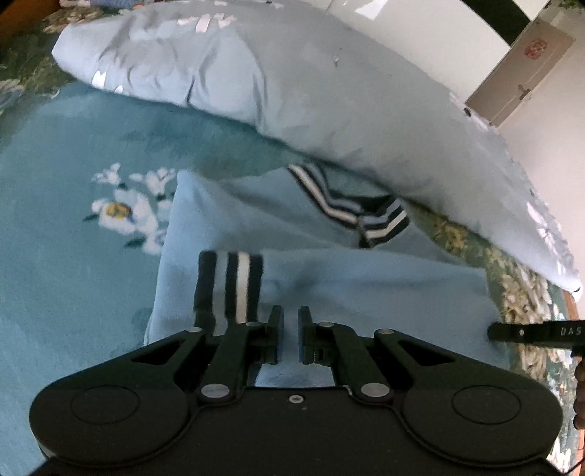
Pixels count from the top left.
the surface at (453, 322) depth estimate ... 22.8 centimetres
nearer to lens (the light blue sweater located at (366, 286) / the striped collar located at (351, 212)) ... the light blue sweater
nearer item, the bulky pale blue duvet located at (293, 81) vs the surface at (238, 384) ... the surface at (238, 384)
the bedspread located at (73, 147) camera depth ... 21.2 centimetres
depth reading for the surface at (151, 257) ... 20.1 centimetres
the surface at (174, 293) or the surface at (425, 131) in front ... the surface at (174, 293)
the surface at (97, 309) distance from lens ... 16.1 centimetres
